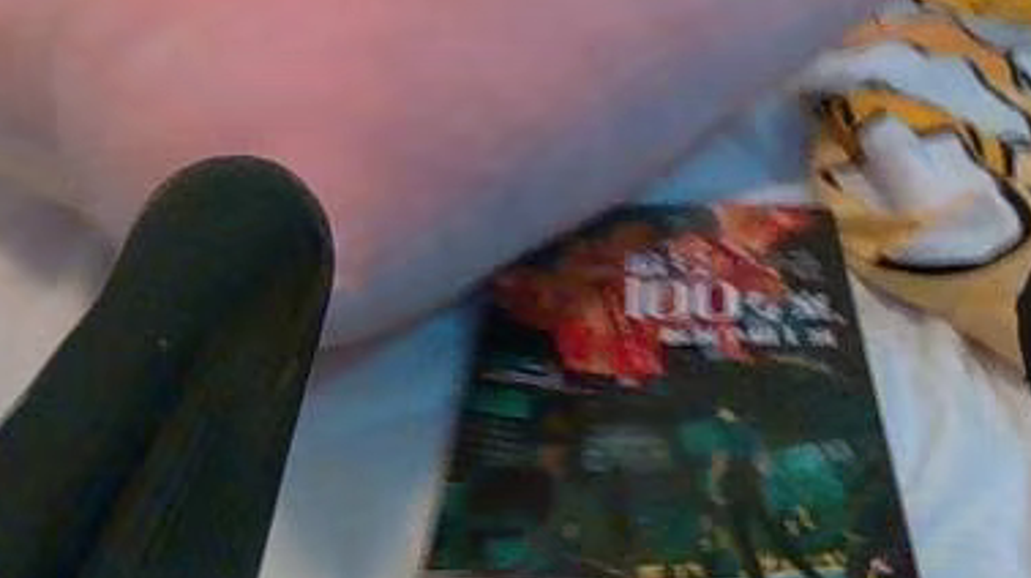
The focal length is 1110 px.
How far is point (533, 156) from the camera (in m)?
0.371
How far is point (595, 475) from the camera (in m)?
0.345
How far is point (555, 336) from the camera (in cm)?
40.1
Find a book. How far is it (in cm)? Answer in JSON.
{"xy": [669, 451], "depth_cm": 35.2}
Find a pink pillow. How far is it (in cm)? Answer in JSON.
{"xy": [475, 28], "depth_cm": 36.7}
